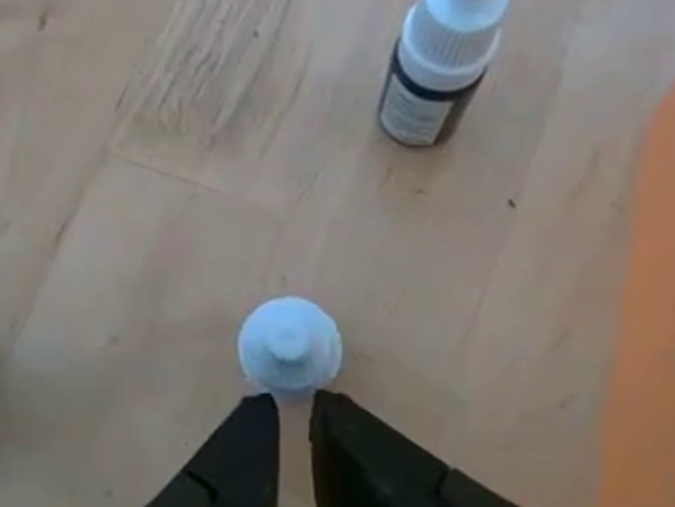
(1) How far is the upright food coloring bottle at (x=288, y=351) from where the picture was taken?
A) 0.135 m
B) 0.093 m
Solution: B
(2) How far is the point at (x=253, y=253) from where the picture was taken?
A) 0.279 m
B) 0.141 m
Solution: B
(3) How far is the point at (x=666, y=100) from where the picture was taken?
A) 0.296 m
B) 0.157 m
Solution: B
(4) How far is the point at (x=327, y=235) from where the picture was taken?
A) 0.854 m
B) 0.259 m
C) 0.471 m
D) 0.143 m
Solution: D
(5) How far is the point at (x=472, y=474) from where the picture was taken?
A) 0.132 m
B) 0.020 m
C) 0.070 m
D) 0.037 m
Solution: A
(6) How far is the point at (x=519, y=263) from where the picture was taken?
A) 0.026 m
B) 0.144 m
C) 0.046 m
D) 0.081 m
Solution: B
